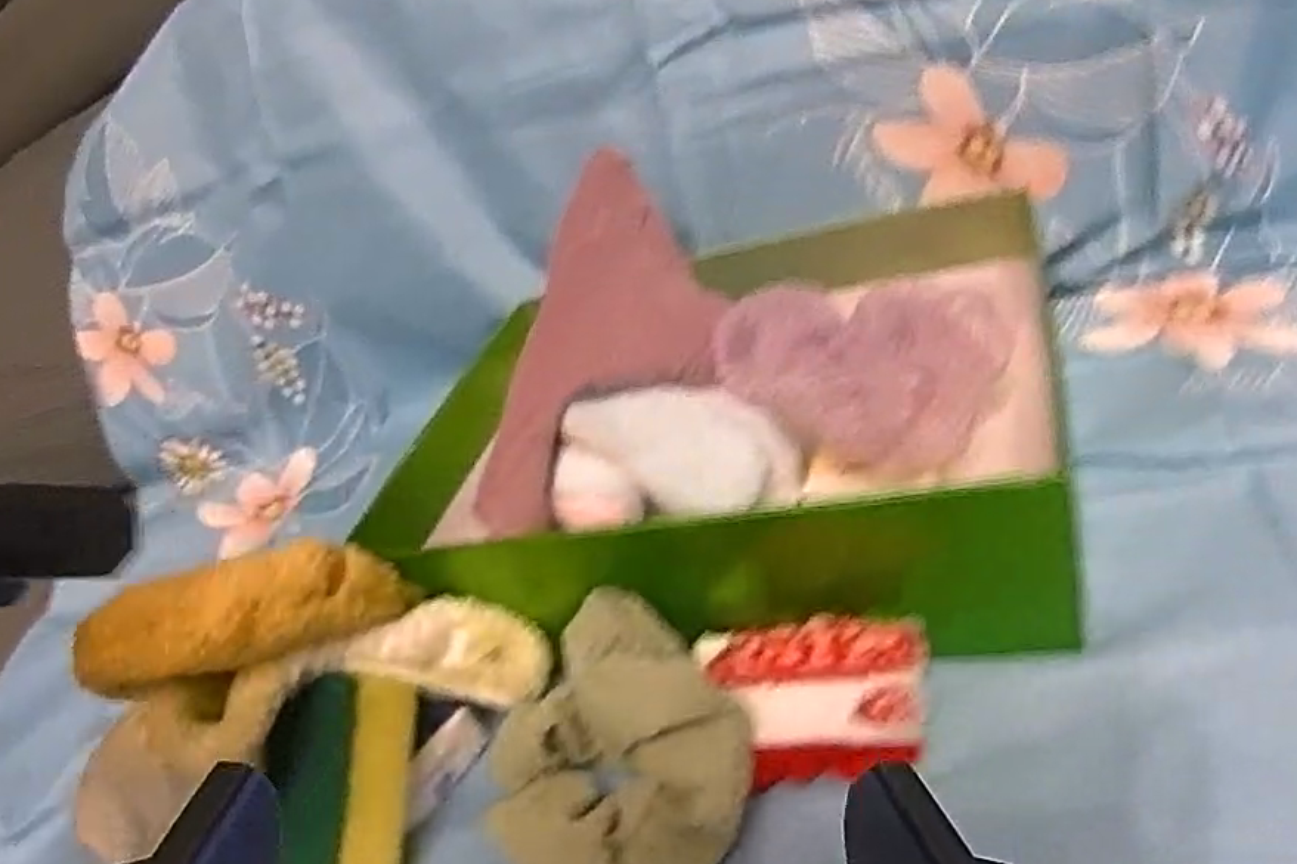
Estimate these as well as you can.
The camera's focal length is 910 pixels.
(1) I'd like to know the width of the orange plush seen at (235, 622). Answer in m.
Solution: 0.034 metres
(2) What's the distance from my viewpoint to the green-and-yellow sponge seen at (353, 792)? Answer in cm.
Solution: 28.1 centimetres
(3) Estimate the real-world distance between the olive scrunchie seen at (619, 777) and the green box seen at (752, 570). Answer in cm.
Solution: 7.6 centimetres
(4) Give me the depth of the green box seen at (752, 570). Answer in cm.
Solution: 27.3 centimetres
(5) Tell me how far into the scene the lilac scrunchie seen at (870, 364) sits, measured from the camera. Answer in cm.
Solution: 29.9 centimetres
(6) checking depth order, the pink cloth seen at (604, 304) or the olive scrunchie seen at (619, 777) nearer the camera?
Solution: the olive scrunchie
